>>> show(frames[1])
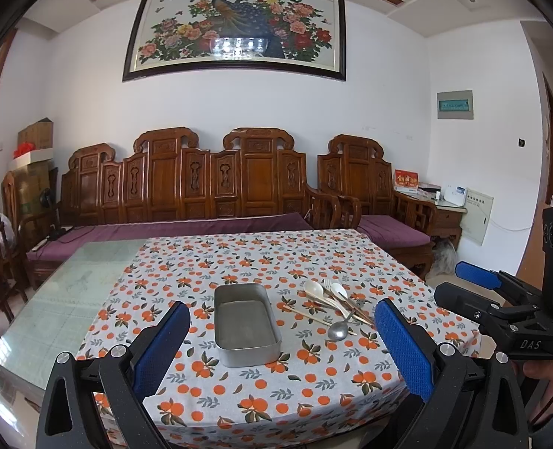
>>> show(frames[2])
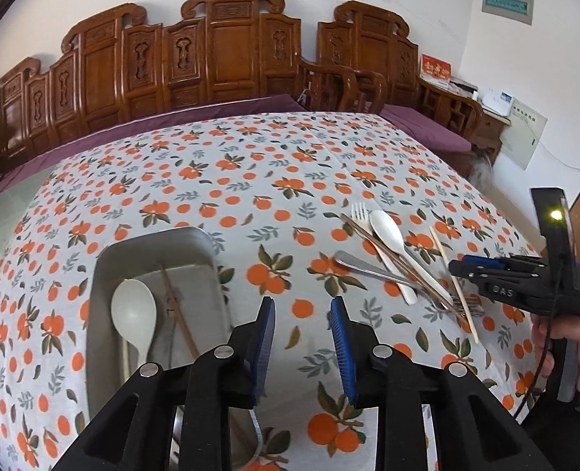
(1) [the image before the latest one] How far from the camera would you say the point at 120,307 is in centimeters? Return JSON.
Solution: {"result_cm": 48}
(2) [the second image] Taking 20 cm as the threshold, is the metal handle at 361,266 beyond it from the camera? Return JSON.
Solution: {"result": true}
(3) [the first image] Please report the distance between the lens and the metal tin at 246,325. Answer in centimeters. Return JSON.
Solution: {"result_cm": 47}
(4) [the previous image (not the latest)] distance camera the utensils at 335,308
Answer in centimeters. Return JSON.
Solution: {"result_cm": 54}
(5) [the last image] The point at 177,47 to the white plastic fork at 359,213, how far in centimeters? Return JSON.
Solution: {"result_cm": 123}
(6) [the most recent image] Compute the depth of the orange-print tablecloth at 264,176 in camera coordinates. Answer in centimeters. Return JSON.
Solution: {"result_cm": 40}
